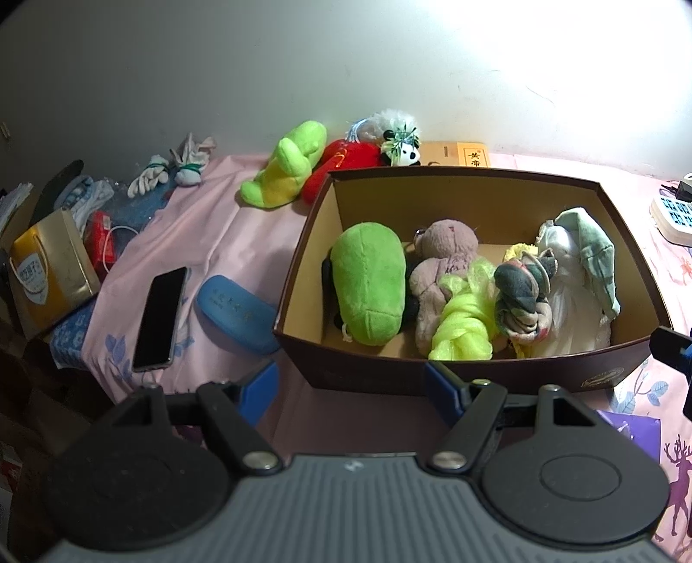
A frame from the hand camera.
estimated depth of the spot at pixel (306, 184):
0.47 m
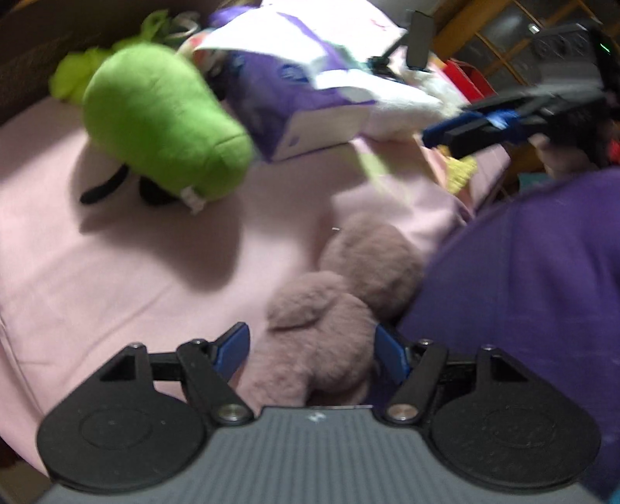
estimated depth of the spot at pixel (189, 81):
0.13 m
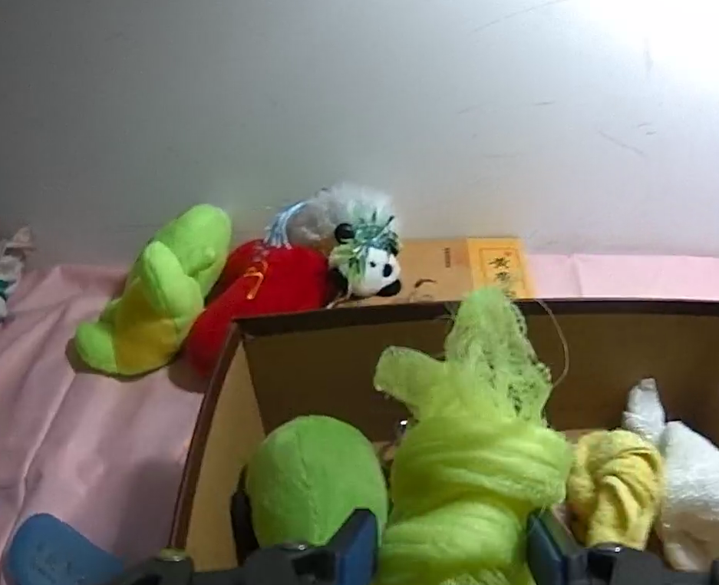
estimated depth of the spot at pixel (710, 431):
0.33 m
